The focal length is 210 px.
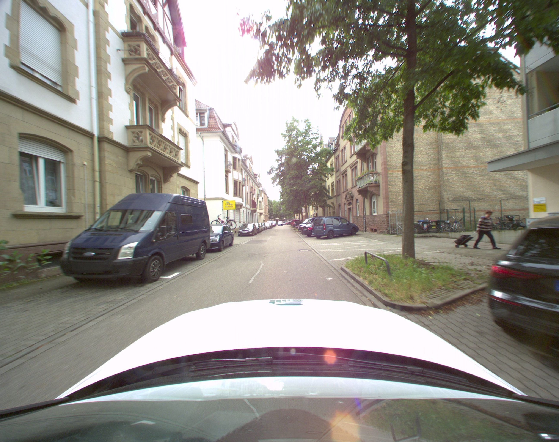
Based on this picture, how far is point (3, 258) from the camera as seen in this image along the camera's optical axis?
4844 millimetres

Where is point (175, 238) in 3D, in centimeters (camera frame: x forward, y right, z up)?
(665, -342, -58)

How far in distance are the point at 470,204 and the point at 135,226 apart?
21.9 m

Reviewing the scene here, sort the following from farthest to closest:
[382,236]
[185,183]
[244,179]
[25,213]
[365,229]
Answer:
[244,179] → [365,229] → [382,236] → [185,183] → [25,213]

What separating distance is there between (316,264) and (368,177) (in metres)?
15.9

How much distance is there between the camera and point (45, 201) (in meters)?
6.05

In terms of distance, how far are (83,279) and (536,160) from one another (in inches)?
540

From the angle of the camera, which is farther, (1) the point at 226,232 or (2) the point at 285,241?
(2) the point at 285,241

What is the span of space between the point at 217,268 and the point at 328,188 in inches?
1322

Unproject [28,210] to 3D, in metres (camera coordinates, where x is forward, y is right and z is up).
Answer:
(5.57, -6.79, 0.24)

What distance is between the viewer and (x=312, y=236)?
2108 centimetres

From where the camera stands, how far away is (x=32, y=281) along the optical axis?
5.38 meters

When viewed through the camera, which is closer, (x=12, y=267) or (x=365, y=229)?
(x=12, y=267)

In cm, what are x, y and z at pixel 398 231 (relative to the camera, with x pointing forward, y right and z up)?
(1689, 925, -92)

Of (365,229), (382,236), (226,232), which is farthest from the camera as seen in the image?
(365,229)

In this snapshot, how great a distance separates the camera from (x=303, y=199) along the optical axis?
122ft

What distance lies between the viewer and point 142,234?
540cm

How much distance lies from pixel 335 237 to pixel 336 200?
53.1 feet

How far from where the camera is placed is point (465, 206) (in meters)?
16.6

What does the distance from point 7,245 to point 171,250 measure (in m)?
3.44

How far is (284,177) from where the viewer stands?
104ft

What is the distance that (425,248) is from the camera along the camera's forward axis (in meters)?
9.33

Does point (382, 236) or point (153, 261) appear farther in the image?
point (382, 236)
